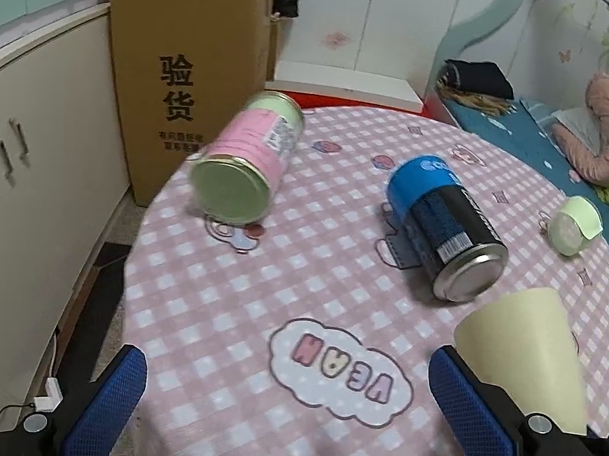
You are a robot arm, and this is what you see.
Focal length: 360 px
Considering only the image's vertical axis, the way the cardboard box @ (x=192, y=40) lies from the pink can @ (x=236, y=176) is up.
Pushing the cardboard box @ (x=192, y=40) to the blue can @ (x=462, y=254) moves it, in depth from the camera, closer
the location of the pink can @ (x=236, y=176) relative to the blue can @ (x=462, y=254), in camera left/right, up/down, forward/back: 155mm left, 57mm up and 39mm forward
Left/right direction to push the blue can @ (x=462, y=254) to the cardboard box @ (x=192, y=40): left.
